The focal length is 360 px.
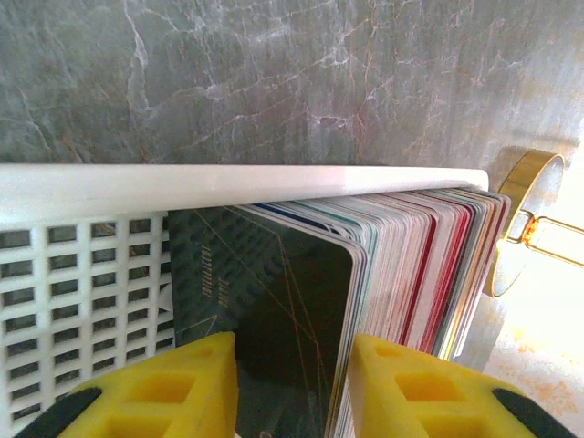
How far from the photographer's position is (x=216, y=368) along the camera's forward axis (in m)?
0.071

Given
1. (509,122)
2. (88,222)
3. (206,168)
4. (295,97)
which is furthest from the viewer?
(509,122)

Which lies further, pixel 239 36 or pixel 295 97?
pixel 295 97

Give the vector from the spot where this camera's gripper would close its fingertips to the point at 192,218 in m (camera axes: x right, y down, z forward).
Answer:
(-0.028, -0.035, 0.001)

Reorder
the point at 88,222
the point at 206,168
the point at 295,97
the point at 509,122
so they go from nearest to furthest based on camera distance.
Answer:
the point at 206,168 < the point at 88,222 < the point at 295,97 < the point at 509,122

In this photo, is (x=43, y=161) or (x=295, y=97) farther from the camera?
(x=295, y=97)

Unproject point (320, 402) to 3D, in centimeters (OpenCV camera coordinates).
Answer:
(0.6, 4.4, 8.3)

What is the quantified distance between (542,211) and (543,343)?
11.32 inches

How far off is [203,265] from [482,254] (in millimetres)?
113

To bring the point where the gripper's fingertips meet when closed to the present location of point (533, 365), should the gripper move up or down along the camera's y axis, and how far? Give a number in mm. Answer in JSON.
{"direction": "down", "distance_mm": 200}

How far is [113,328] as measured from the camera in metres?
0.106

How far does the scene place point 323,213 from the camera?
0.281 feet

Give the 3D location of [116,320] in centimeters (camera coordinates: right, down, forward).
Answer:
(-5.3, 3.1, 10.6)

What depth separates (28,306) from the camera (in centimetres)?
8.8

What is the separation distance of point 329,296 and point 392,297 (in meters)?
0.032

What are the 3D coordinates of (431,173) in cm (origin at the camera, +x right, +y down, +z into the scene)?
(4.8, -1.5, 12.7)

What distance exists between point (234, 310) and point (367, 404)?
41 millimetres

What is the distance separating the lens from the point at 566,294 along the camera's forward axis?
51.6 cm

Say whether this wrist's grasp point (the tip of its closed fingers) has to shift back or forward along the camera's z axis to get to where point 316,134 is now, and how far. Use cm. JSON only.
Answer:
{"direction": "forward", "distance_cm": 4.5}

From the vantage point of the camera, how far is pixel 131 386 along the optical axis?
0.214ft

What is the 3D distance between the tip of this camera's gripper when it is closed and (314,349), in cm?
1.4

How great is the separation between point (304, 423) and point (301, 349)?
0.020 meters

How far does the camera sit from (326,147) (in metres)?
0.144

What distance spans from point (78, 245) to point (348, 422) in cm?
8.4

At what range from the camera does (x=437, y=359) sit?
74mm

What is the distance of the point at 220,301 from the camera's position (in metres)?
0.097

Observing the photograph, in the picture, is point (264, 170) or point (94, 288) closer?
point (264, 170)
